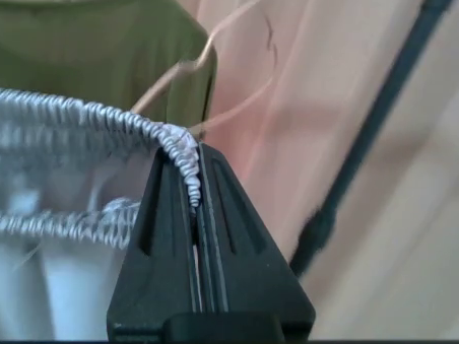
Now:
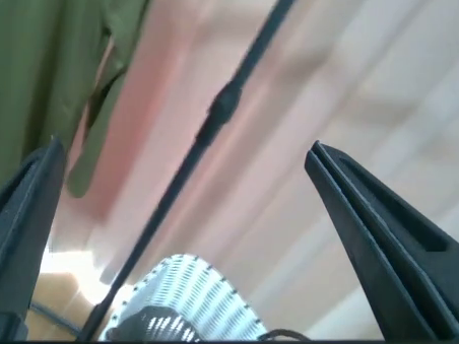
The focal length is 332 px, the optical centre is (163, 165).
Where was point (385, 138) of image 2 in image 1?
out of view
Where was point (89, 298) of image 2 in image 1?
out of view
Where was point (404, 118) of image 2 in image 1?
out of view
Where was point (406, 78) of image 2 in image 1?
out of view
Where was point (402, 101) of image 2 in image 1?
out of view
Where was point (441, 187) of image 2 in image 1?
out of view
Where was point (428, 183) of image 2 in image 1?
out of view
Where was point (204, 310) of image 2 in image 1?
out of view
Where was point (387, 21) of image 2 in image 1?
out of view
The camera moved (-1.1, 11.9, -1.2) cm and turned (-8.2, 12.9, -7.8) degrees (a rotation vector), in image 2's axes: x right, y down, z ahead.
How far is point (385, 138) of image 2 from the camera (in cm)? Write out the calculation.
Same point in image 1: out of view, so can't triangulate
Depth ~ 64.4 cm
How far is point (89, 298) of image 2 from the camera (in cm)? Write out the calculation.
Same point in image 1: out of view, so can't triangulate
Depth ~ 99.1 cm
